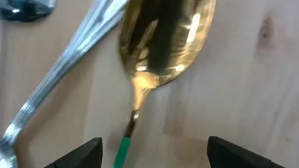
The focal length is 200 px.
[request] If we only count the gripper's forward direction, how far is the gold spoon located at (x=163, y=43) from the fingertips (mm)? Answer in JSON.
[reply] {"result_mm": 12}
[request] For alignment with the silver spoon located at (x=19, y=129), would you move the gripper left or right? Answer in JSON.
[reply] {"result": "left"}
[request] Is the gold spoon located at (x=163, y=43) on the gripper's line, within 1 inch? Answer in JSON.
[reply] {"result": false}
